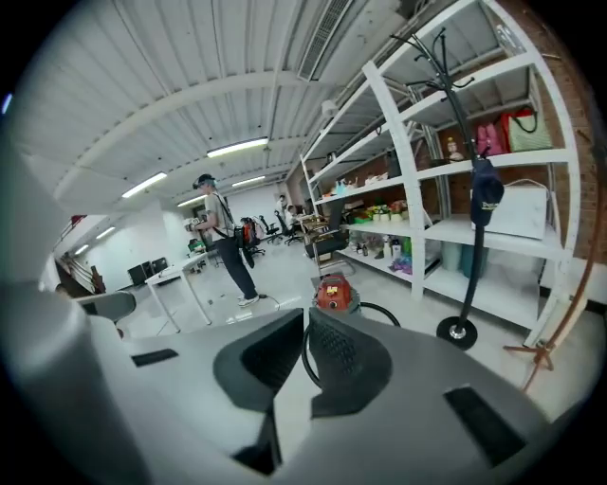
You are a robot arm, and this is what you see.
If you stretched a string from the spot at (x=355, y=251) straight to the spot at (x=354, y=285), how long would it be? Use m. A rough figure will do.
0.62 m.
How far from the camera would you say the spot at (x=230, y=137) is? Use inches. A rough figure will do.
100 in.
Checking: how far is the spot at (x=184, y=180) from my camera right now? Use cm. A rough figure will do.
350 cm.
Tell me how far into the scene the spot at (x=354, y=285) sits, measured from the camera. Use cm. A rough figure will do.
158 cm.
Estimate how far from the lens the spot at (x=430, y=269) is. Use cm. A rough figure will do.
112 cm.
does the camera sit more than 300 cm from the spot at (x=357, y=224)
Nope.
